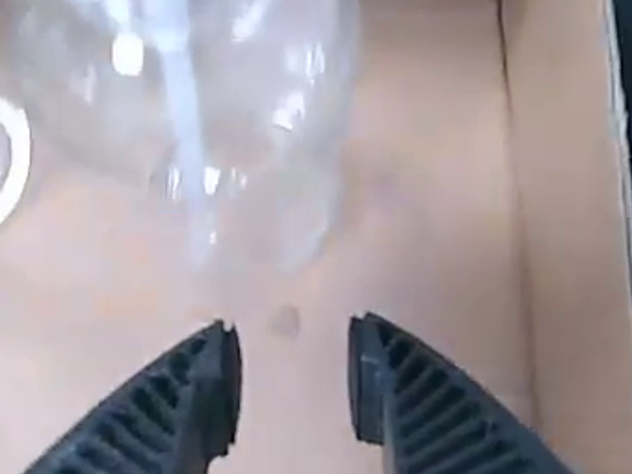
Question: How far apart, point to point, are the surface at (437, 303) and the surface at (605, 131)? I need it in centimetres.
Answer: Around 6 cm

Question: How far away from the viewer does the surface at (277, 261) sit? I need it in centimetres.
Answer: Around 18 cm

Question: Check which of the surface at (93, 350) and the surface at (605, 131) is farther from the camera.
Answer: The surface at (93, 350)

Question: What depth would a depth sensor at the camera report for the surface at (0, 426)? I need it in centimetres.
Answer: Around 17 cm

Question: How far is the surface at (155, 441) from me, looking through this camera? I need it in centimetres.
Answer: Around 10 cm

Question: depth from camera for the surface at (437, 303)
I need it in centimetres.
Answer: Around 17 cm

